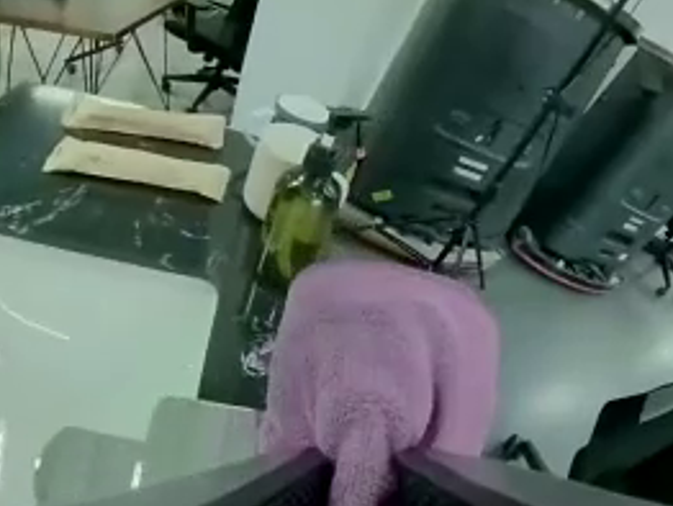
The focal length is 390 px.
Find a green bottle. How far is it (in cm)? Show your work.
Location: (309, 193)
Edges: (270, 202), (331, 222)
Size in pixels = sqrt((331 - 270)**2 + (222 - 202)**2) = 64 px
Physical size ~ 5.8 cm
Depth = focal length * physical size / size in pixels = 390 * 5.8 / 64 = 35.3 cm
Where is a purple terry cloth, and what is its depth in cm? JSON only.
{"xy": [389, 353], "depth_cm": 11.1}
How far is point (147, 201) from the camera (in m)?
0.402
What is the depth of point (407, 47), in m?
1.030
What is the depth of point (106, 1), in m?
1.112
